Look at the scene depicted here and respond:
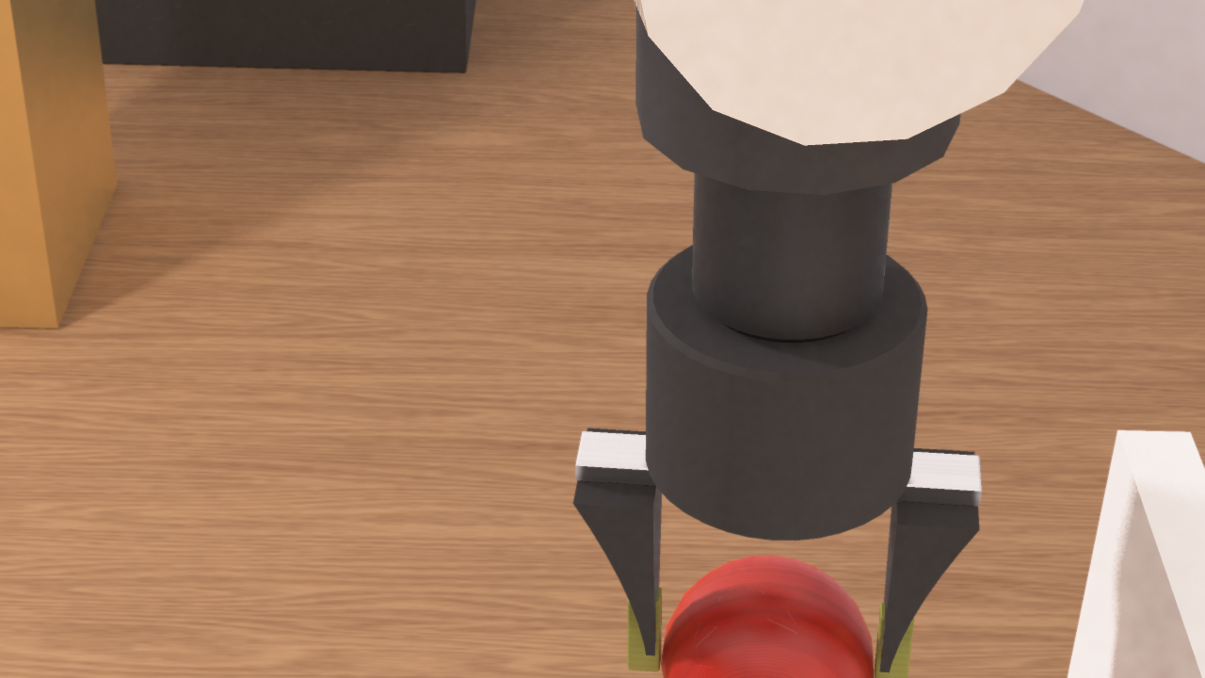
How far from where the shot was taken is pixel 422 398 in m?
2.612

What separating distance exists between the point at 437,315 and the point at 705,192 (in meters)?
2.297

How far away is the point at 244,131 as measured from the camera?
3.193 metres

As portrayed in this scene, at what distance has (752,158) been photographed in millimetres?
454

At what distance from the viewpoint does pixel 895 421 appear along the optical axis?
1.675ft

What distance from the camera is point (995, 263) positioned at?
2922 mm

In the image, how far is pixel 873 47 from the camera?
0.420 metres

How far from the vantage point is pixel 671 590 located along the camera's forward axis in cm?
231.6

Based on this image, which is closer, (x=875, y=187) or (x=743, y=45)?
(x=743, y=45)

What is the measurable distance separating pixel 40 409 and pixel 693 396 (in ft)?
7.197

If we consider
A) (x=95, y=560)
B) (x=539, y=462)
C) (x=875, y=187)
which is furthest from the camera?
(x=539, y=462)

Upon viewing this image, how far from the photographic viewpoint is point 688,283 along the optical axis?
523mm

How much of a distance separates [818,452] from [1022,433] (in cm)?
213.6

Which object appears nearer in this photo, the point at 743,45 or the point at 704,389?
the point at 743,45

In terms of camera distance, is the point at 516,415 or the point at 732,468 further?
the point at 516,415

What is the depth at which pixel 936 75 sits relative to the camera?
42.6cm

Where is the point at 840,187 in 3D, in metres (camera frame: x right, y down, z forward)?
(0.053, -0.034, 0.457)

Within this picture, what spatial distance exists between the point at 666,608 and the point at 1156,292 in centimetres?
97.9

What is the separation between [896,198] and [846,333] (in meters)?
2.602

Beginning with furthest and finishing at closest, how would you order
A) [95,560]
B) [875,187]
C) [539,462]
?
[539,462] > [95,560] > [875,187]

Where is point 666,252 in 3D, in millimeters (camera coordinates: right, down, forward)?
(92, -122, 2923)

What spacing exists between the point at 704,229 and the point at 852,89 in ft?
0.258

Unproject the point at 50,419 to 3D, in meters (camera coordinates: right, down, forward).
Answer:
(-0.685, 0.100, 2.556)
